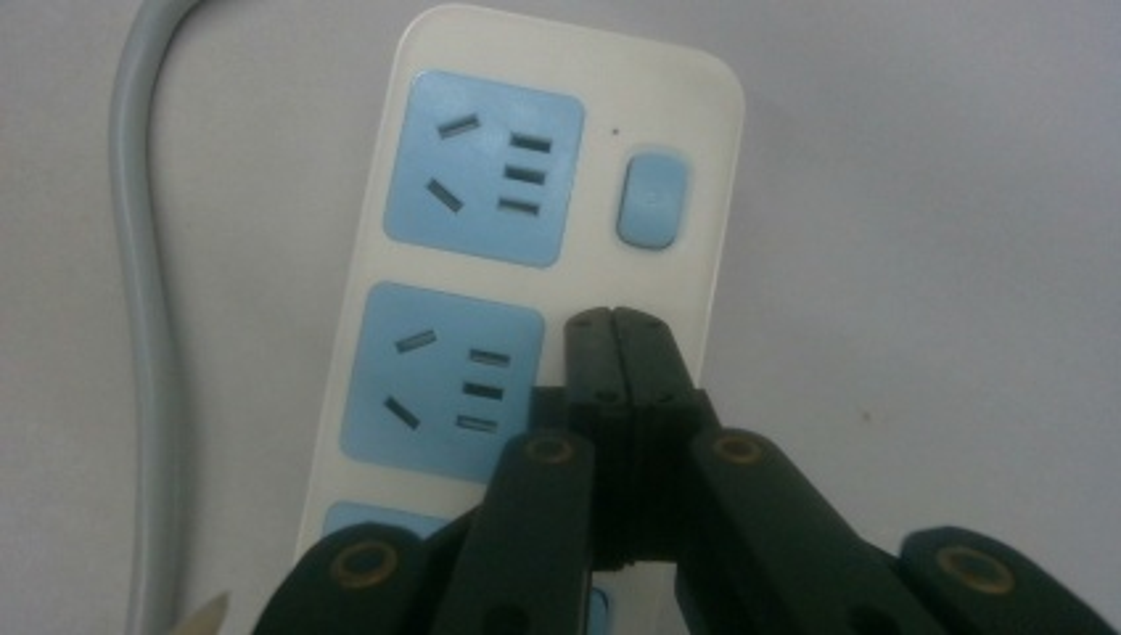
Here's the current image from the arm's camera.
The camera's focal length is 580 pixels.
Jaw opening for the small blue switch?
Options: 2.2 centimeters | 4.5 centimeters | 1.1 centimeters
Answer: 1.1 centimeters
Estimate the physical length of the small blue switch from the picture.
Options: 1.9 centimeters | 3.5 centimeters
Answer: 1.9 centimeters
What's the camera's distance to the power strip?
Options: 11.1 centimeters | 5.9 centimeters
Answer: 11.1 centimeters
